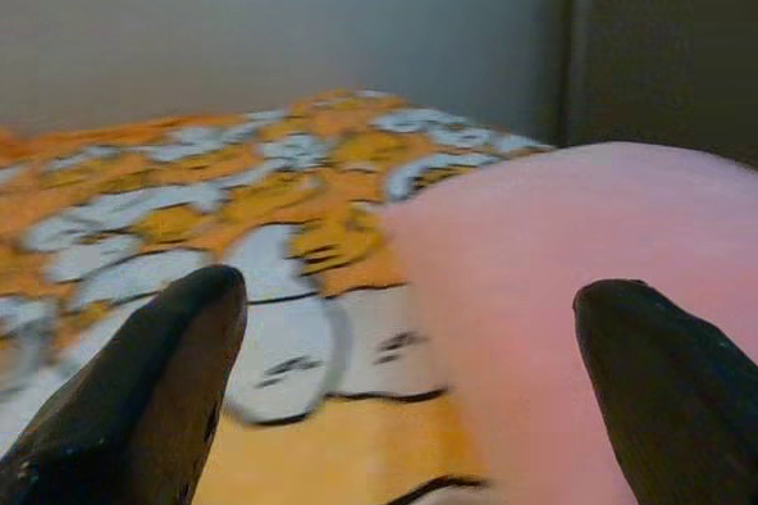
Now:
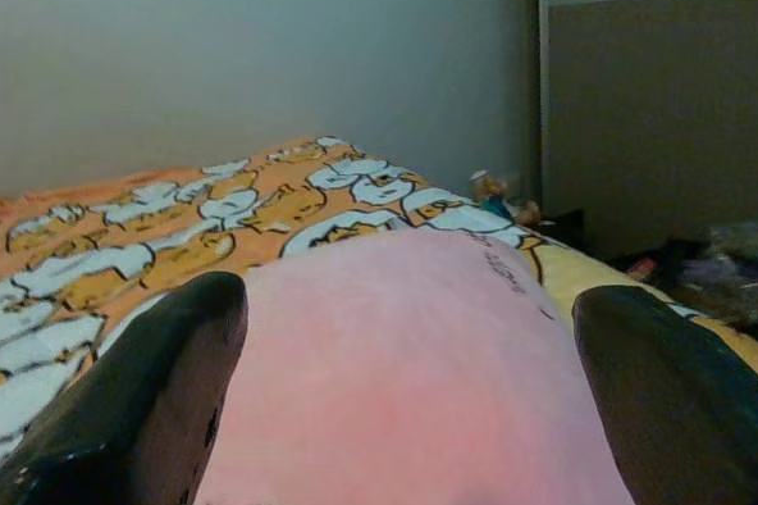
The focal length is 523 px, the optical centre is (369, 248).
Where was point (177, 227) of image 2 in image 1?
[238, 167]
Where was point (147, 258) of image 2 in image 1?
[218, 195]
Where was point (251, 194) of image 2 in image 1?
[312, 137]
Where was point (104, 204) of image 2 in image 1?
[140, 145]
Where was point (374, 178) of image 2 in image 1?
[446, 124]
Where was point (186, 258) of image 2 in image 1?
[265, 195]
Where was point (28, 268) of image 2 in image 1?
[80, 204]
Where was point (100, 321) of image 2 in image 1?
[196, 254]
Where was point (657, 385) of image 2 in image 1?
on the gripper
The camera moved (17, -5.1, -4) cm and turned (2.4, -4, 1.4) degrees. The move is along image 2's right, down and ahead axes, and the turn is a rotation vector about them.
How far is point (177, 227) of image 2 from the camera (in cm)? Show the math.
Match in image 1: (238, 167)
Lens distortion: small
Without the rotation = (238, 167) rotated by (-2.4, 4, -1.4) degrees = (275, 193)
Disparity in x = 275 - 177 = 98 px
Pixels from centre = 275 - 369 = -94 px
Depth = (focal length * move right - pixels from centre * move ahead) / disparity = (523 * 17 - (-94) * (-4)) / 98 = (8891 - 376) / 98 = 8515 / 98 = 86.9 cm
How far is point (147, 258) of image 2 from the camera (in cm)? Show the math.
Match in image 1: (218, 195)
Lens distortion: small
Without the rotation = (218, 195) rotated by (-2.4, 4, -1.4) degrees = (256, 221)
Disparity in x = 256 - 147 = 109 px
Pixels from centre = 256 - 369 = -113 px
Depth = (focal length * move right - pixels from centre * move ahead) / disparity = (523 * 17 - (-113) * (-4)) / 109 = (8891 - 452) / 109 = 8439 / 109 = 77.4 cm
